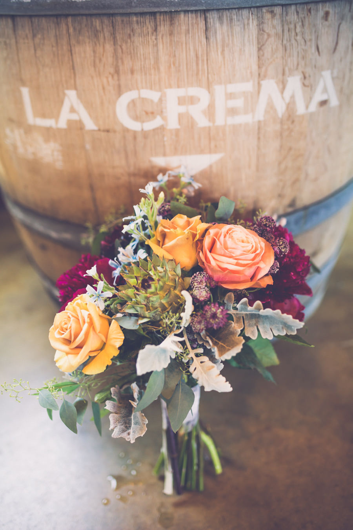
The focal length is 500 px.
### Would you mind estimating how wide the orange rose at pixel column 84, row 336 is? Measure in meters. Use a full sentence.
The real-world width of the orange rose at pixel column 84, row 336 is close to 0.076 meters.

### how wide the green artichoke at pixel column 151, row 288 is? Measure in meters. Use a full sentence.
The green artichoke at pixel column 151, row 288 has a width of 0.068 meters.

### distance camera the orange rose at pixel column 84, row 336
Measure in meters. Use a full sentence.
The depth of the orange rose at pixel column 84, row 336 is 0.492 meters.

